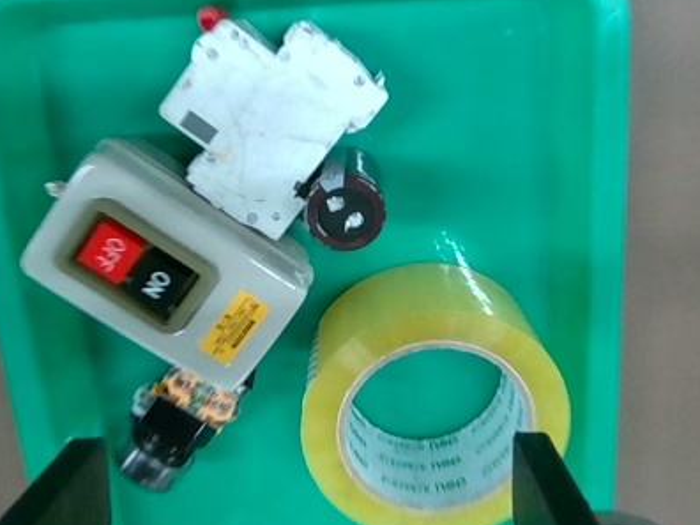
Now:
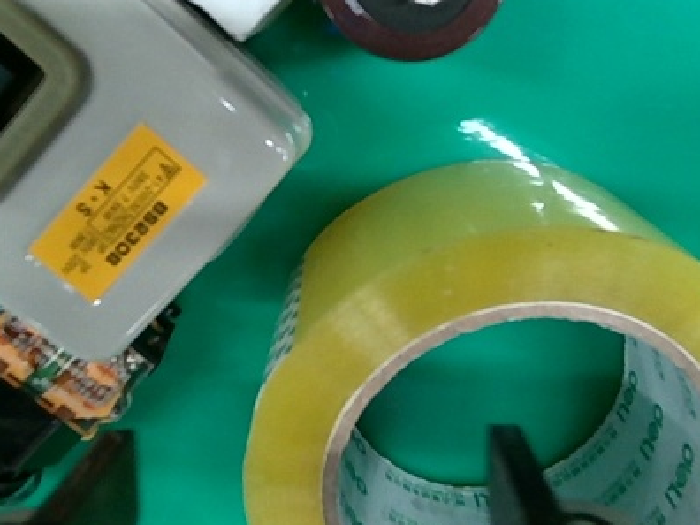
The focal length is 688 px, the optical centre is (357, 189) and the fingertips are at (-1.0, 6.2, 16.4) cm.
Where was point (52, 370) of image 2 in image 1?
[201, 398]
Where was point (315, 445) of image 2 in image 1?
[333, 418]
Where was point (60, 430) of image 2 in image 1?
[205, 429]
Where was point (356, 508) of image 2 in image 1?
[360, 451]
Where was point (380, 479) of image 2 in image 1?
[374, 438]
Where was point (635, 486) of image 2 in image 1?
[503, 432]
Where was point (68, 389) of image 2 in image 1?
[210, 407]
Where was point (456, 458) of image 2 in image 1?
[416, 424]
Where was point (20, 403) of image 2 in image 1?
[186, 417]
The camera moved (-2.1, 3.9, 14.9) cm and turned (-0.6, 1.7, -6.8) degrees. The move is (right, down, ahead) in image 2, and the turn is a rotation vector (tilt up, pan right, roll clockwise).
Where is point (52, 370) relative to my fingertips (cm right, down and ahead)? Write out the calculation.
Same point in image 1: (201, 398)
Lens distortion: small
Corrected for the turn = (201, 398) rotated by (0.6, -1.7, 6.8) degrees = (157, 371)
Shift in x = 157 - 52 = 105 px
Pixels from centre = 157 - 357 = -200 px
Depth = (focal length * move right - pixels from centre * move ahead) / shift = (688 * (-2.1) - (-200) * 14.9) / 105 = (-1444.8 - (-2980)) / 105 = 1535.2 / 105 = 14.6 cm
Right of the camera = (x - centre x) * depth / focal length = (52 - 357) * 14.6 / 688 = -6.5 cm
Down from the camera = (y - centre y) * depth / focal length = (370 - 189) * 14.6 / 688 = 3.8 cm
Offset = (right, down, depth) - fingertips = (-6.5, 3.8, 14.6) - (-1.0, 6.2, 16.4) = (-5.5, -2.4, -1.8) cm
Would closing now pinch that exact spot? no
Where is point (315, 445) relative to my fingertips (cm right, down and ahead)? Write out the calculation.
Same point in image 1: (333, 418)
Lens distortion: too large to triangulate
Depth ≈ 12.7 cm
Right of the camera = (x - centre x) * depth / focal length = (315 - 357) * 12.7 / 688 = -0.8 cm
Down from the camera = (y - centre y) * depth / focal length = (445 - 189) * 12.7 / 688 = 4.7 cm
Offset = (right, down, depth) - fingertips = (-0.8, 4.7, 12.7) - (-1.0, 6.2, 16.4) = (0.2, -1.5, -3.7) cm
Would closing now pinch that exact spot? maybe
